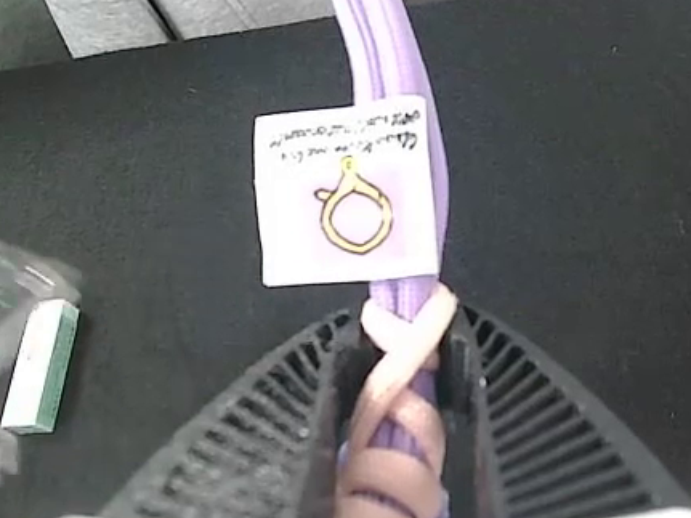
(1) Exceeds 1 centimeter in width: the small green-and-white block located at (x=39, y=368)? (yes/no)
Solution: yes
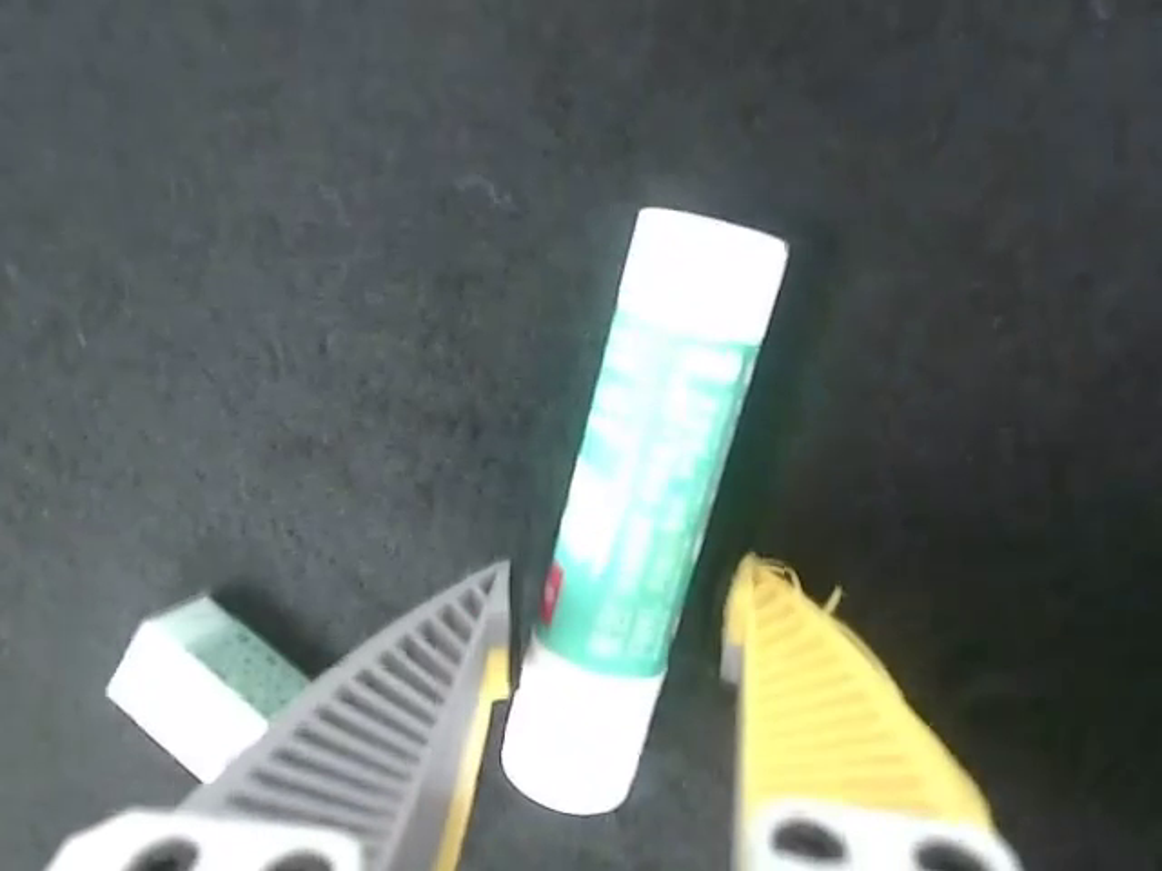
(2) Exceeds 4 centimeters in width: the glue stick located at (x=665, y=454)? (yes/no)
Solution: no
